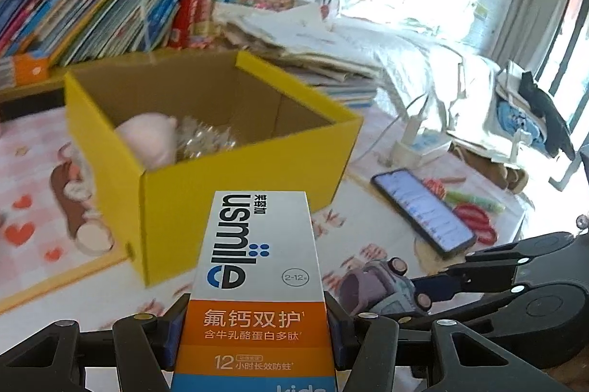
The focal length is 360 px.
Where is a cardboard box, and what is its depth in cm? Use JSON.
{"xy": [255, 334], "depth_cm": 10.2}
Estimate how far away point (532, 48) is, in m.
2.519
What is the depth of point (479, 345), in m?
0.076
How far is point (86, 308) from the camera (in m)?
0.264
